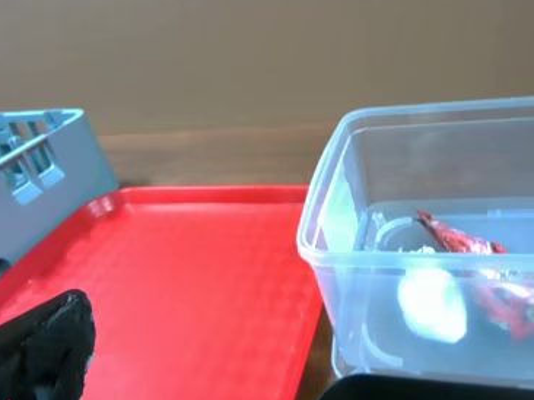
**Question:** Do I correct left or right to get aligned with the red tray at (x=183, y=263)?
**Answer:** Left

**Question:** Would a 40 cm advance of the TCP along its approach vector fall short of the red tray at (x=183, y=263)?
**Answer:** Nope

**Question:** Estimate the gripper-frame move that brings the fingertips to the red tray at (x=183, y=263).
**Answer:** Left 12.1 cm; down 19.8 cm; forward 25.7 cm

